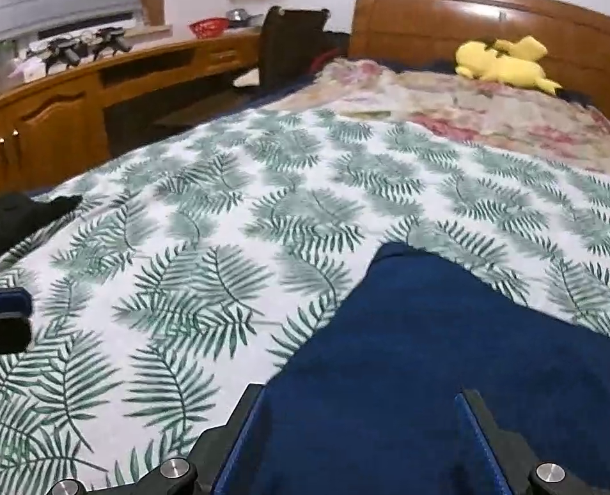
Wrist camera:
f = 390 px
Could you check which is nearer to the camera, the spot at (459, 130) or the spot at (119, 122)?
the spot at (459, 130)
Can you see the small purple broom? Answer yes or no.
no
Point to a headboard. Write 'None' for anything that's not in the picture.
(500, 22)
